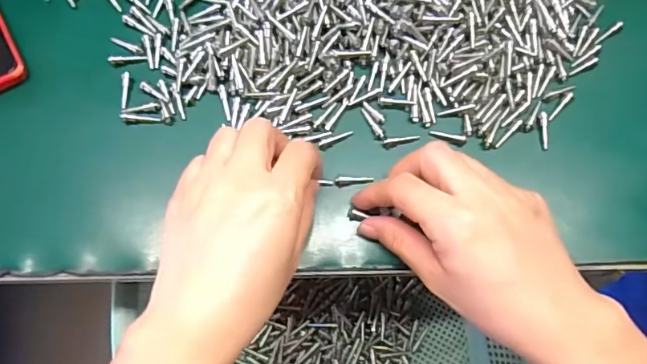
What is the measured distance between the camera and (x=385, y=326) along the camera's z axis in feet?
1.39

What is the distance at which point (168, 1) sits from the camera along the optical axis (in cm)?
34.6

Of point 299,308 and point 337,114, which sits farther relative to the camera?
point 299,308

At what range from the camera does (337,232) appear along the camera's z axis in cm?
31.0

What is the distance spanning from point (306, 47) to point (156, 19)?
0.11 metres

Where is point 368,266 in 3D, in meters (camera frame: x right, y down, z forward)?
(0.027, 0.052, 0.304)

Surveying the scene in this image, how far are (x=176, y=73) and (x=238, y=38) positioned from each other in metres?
0.05

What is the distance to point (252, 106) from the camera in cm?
32.9

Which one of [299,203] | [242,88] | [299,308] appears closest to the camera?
[299,203]

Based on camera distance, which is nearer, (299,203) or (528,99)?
(299,203)

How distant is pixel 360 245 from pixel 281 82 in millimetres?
116

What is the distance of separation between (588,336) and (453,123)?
0.484 feet

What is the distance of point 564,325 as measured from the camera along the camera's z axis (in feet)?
0.83

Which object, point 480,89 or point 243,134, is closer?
point 243,134

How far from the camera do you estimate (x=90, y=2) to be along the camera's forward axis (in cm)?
34.7

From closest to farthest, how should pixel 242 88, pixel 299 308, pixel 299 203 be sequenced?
pixel 299 203, pixel 242 88, pixel 299 308

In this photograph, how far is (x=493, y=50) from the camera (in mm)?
332

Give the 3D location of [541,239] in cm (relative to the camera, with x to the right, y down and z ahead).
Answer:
(11.3, 3.0, 25.8)

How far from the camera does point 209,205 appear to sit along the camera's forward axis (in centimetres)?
24.9

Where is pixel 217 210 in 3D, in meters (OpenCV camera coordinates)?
(-0.052, 0.014, 0.247)

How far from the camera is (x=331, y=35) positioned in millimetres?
335

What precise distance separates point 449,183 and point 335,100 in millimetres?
103
